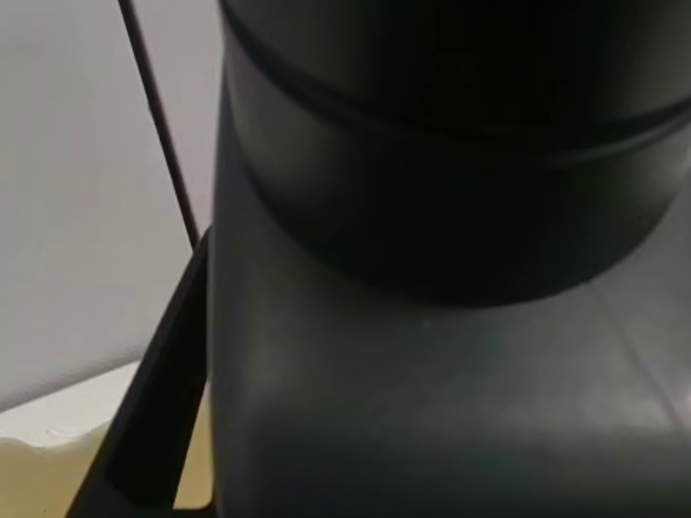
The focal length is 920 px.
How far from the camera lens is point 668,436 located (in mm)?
68

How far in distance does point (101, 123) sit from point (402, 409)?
0.231 m

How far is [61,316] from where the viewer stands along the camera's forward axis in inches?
12.81

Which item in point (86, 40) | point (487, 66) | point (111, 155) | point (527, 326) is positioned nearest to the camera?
point (487, 66)

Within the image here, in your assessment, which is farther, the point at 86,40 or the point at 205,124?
the point at 205,124

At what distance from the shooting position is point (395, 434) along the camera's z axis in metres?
0.067

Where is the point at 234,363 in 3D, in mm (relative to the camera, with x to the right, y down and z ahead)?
(-9, 8, 71)

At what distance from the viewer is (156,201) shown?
0.307m

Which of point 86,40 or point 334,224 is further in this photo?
point 86,40

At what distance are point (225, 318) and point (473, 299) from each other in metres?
0.019

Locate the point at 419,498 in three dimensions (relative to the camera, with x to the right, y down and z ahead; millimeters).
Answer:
(5, 17, 67)

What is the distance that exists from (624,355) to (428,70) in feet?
0.101

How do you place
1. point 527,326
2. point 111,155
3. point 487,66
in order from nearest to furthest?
point 487,66 → point 527,326 → point 111,155

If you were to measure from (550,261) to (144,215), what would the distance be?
256 millimetres

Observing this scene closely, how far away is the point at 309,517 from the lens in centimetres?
6.7

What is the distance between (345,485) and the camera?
0.067 metres

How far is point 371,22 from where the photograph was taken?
0.049 meters

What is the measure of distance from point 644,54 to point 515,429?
1.17 inches

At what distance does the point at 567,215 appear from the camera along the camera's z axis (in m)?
0.062

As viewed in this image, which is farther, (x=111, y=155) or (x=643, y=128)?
(x=111, y=155)

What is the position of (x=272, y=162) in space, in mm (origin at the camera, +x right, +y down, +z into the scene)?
(-5, -7, 67)

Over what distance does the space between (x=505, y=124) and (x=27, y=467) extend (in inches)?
6.57

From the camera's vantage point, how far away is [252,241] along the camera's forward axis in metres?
0.074
